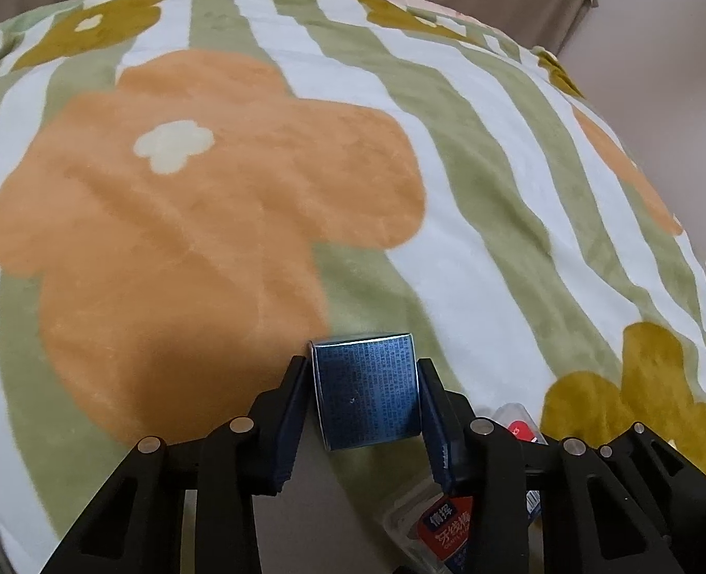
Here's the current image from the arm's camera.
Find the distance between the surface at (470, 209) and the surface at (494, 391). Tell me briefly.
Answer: It's about 114 millimetres.
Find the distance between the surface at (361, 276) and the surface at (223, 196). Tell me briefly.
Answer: It's about 75 millimetres.
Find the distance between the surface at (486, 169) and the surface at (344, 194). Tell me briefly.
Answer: It's about 112 millimetres.
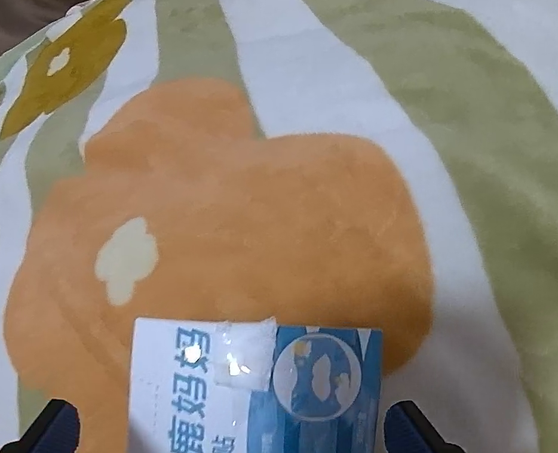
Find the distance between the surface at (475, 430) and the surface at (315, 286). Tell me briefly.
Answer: It's about 85 millimetres.
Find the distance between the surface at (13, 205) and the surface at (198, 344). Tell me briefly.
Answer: It's about 280 millimetres.
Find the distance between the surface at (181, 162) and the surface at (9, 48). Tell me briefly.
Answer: It's about 783 millimetres.
